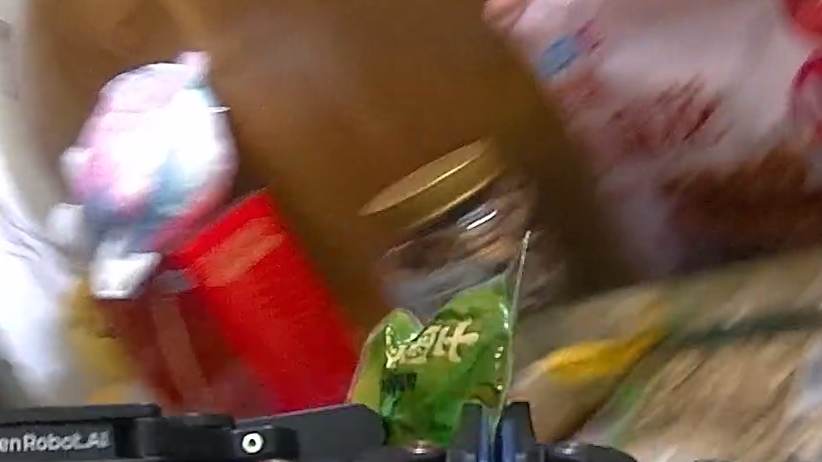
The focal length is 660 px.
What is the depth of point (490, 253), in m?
0.39
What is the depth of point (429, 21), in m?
0.42
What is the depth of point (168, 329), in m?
0.50
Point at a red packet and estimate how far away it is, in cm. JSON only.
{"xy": [250, 275], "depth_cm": 48.0}
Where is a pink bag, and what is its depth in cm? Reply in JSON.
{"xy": [711, 60], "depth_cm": 29.6}
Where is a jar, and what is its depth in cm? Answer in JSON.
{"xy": [456, 219], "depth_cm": 39.1}
